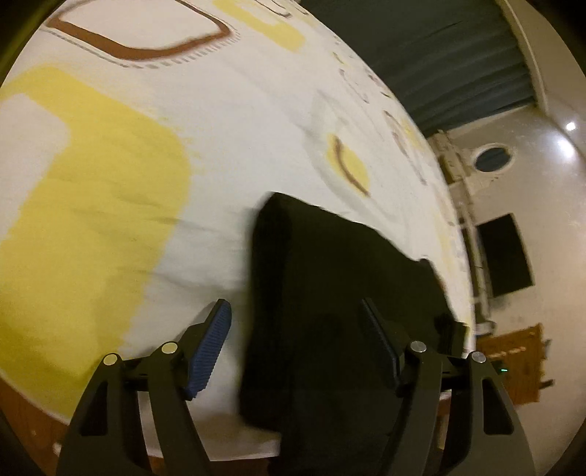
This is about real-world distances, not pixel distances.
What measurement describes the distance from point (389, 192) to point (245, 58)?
0.288m

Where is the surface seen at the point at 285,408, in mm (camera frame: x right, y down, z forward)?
(-5, 85, 94)

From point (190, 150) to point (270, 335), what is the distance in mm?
116

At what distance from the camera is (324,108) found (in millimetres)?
274

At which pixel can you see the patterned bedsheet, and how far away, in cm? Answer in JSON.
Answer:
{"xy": [227, 139], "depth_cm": 14.0}

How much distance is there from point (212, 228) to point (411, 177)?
1.782 feet

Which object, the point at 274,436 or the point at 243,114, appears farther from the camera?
the point at 243,114

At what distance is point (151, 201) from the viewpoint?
94 mm

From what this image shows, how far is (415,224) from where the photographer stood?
0.389 m

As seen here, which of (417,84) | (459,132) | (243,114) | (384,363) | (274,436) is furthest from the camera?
(459,132)

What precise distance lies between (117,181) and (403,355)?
145 millimetres

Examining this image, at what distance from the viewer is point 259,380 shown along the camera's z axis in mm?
99

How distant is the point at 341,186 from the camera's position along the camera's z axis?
23.0cm

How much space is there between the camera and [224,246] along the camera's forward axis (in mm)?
118

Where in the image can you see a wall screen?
[505, 253]

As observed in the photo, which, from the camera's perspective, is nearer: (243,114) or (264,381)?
(264,381)

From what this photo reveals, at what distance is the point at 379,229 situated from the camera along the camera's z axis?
10.37 inches

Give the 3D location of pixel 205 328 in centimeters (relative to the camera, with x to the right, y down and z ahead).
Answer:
(-3.5, 3.3, 7.9)

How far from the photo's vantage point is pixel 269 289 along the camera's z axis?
11.7 centimetres
